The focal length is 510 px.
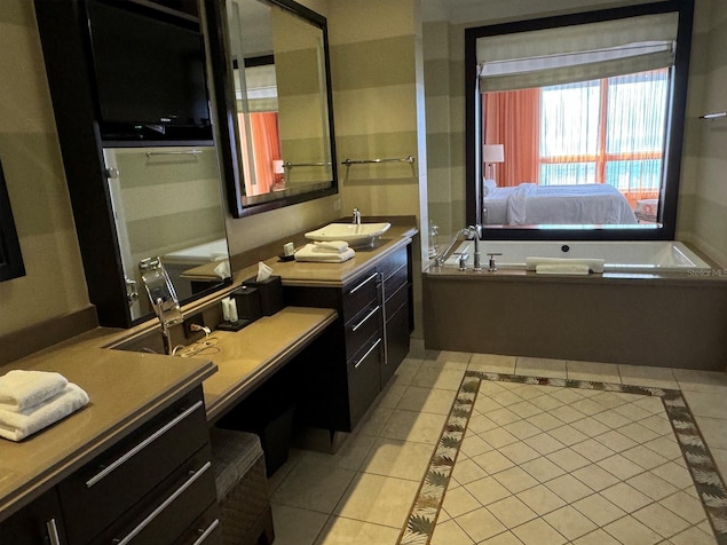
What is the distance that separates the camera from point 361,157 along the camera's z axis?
3.38 m

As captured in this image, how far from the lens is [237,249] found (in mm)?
2409

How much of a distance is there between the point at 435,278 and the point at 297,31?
5.72 ft

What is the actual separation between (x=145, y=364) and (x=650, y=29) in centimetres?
427

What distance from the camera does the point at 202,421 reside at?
134 centimetres

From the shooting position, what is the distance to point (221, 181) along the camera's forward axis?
2.22 metres

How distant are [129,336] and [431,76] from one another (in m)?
3.56

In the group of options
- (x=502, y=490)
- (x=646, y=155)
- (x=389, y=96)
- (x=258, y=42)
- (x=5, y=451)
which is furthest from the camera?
(x=646, y=155)

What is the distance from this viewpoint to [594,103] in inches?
286

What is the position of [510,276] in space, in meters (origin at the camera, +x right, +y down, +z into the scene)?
(0.94, 0.03, 3.25)

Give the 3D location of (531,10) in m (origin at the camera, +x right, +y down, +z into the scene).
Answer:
(1.35, -2.10, 4.06)

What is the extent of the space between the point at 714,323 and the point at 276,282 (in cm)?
255

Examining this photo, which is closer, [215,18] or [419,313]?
[215,18]

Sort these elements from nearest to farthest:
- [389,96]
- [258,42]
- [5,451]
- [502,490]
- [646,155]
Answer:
[5,451] < [502,490] < [258,42] < [389,96] < [646,155]

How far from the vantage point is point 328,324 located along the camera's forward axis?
2119 mm

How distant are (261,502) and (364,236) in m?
1.40

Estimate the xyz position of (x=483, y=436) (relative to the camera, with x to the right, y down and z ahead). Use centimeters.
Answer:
(59, 81, 248)

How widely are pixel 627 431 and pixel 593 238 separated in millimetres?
2258

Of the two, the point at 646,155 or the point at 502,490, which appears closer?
the point at 502,490

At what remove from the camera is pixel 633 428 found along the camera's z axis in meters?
2.48

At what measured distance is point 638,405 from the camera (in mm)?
2694

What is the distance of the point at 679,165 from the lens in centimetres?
390
